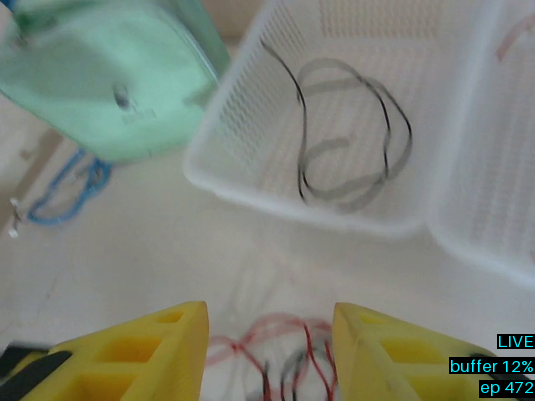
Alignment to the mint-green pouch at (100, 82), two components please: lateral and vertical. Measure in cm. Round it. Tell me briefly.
Correction is 21 centimetres to the left and 2 centimetres up.
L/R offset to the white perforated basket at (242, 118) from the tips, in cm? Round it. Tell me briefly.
3 centimetres to the left, approximately.
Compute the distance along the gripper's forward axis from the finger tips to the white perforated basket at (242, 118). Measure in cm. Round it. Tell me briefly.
I'd say 36 centimetres.
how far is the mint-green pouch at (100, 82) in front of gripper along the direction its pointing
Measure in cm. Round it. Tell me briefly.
It's 35 centimetres.
